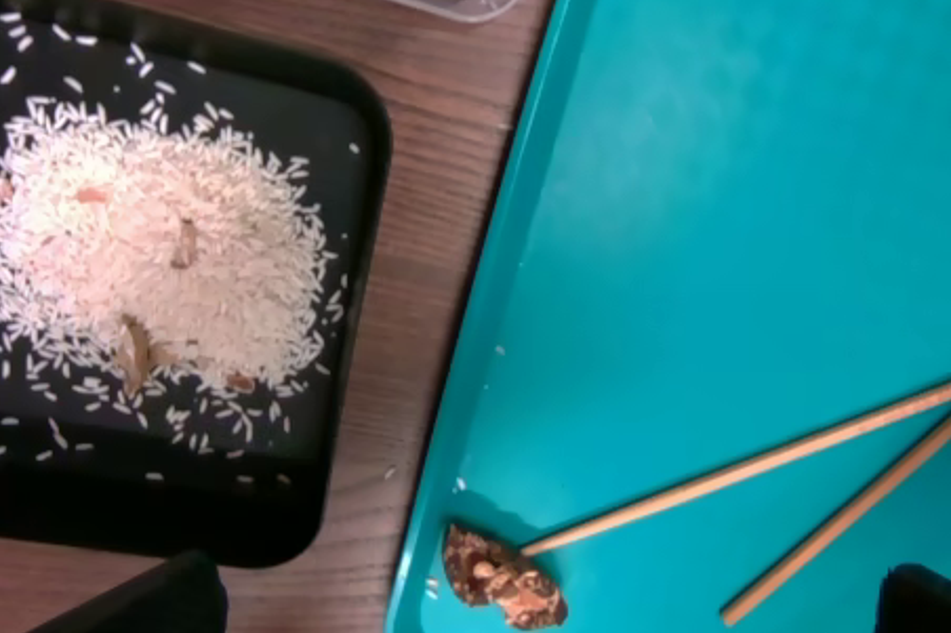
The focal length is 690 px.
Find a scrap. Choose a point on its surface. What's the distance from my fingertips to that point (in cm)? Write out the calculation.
Where the fingertips would meet: pixel (546, 590), depth ≈ 9.5 cm
Scrap: pixel (501, 579), depth ≈ 29.7 cm
Forward = object depth − fingertip depth = 29.7 − 9.5 = 20.2 cm
Right of the fingertips ≈ -2.1 cm
Down from the fingertips ≈ 6.7 cm
Total distance = √(forward² + right² + down²) = √(20.2² + (-2.1)² + 6.7²) = 21.4 cm
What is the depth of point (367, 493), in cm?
29.8
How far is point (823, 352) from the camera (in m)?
0.31
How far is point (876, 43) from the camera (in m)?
0.28
